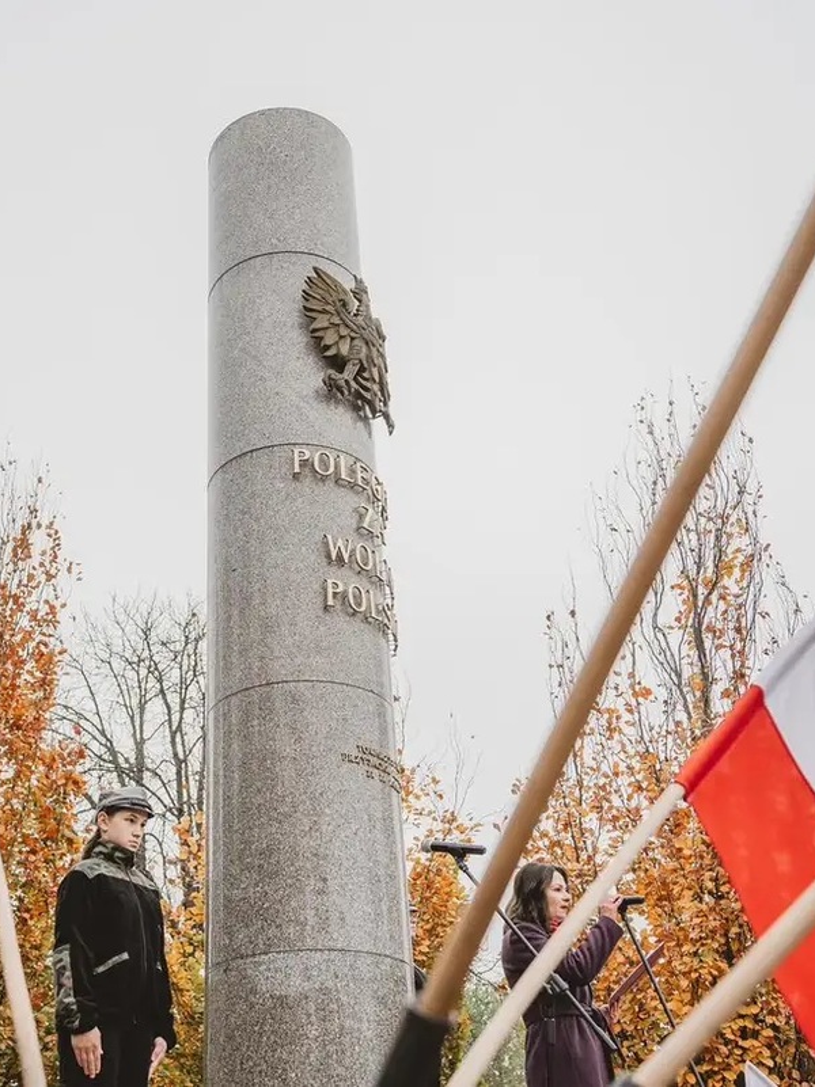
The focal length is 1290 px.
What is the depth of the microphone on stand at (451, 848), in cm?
460.5
